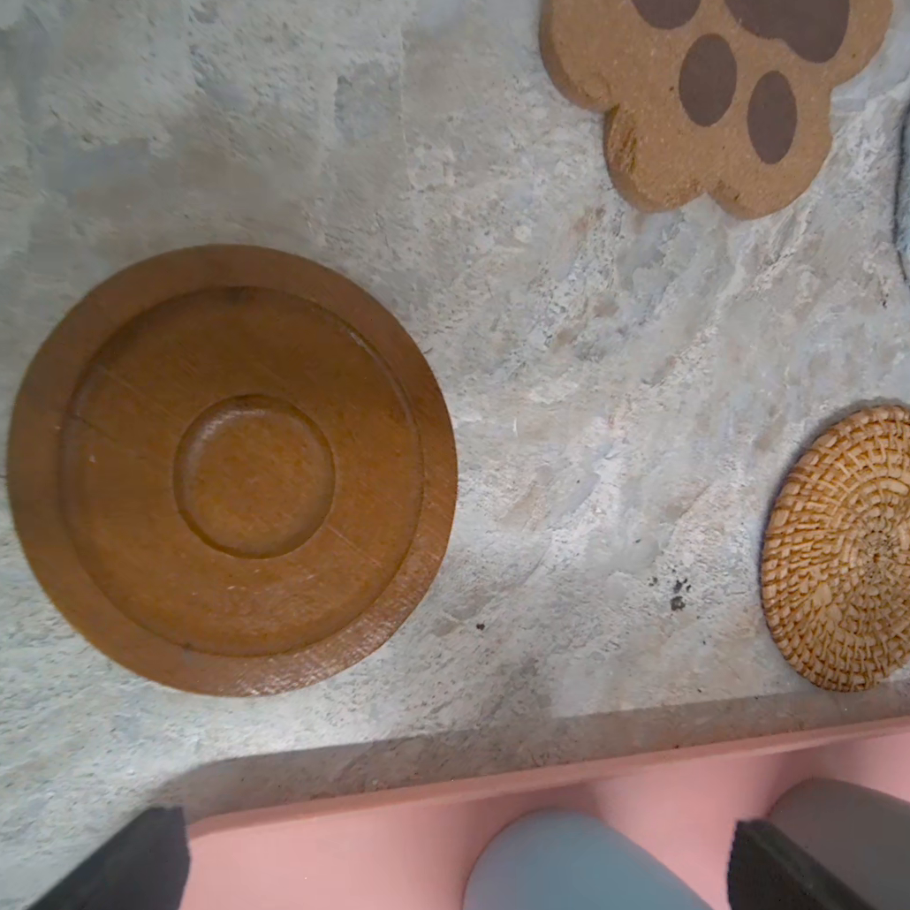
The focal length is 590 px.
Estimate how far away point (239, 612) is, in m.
0.164
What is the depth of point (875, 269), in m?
0.223
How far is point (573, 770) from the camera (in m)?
0.206
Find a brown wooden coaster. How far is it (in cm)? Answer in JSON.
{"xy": [701, 34], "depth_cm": 18.0}
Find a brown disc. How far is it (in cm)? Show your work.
Location: (236, 454)
Edges: (232, 246), (232, 694)
Size in pixels = 694 − 246 = 448 px
Physical size ≈ 11.1 cm
Depth = focal length × physical size / size in pixels = 590 × 11.1 / 448 = 14.6 cm
